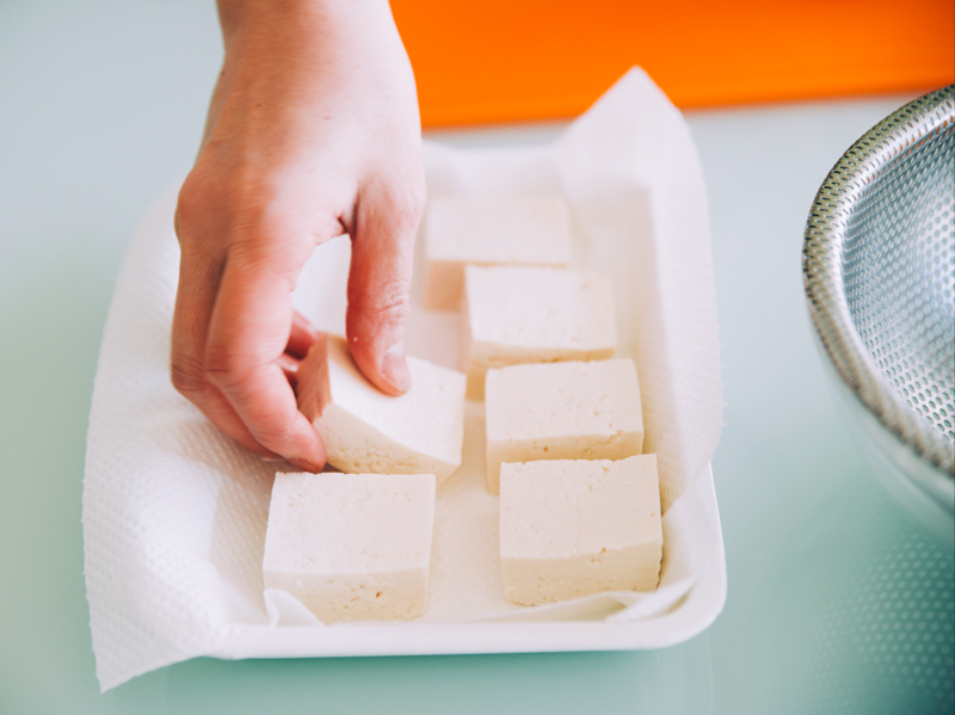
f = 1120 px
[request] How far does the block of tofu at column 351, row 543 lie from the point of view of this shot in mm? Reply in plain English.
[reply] The depth is 270 mm.
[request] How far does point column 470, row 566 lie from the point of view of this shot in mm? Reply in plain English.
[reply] The depth is 281 mm.
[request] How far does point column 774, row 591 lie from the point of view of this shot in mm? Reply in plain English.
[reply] The depth is 267 mm.
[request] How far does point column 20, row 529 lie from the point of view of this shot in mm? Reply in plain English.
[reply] The depth is 284 mm.
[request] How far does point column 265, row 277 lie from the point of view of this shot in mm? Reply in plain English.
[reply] The depth is 244 mm.
